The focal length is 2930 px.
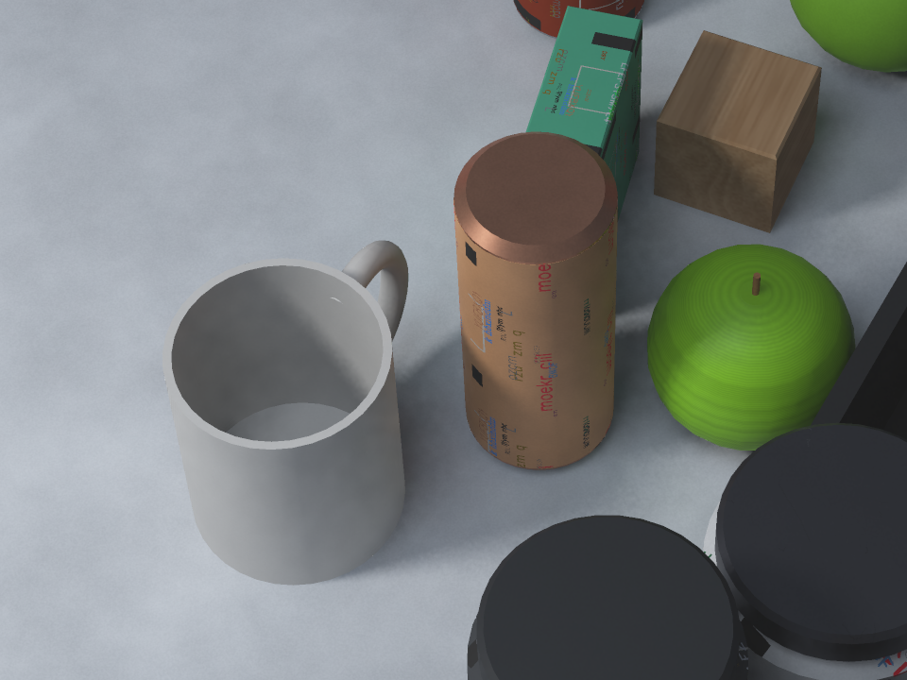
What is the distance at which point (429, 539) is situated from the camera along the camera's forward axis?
1026mm

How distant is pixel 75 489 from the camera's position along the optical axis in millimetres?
1042

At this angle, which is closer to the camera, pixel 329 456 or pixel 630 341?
pixel 329 456

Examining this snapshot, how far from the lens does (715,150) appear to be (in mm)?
1067

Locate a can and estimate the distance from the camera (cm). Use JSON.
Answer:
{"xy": [537, 297], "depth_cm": 94.7}

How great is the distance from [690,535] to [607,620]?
0.642 ft

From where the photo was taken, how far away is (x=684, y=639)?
0.827 metres

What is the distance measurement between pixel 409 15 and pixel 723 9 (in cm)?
12.4

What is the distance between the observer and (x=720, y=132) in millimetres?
1063

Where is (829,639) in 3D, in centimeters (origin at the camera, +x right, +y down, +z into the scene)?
(11.1, 8.9, 86.4)

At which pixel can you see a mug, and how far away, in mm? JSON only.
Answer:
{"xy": [284, 385], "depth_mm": 1045}

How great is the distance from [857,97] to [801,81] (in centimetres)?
6.1

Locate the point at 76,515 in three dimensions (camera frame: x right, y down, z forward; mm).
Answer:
(-134, 62, 1036)

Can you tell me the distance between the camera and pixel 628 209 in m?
1.103

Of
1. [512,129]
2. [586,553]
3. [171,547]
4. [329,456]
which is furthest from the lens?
[512,129]

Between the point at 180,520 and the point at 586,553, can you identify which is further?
the point at 180,520

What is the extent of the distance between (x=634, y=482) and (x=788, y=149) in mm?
138

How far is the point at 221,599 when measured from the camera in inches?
39.97

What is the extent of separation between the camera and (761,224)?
1.091 meters
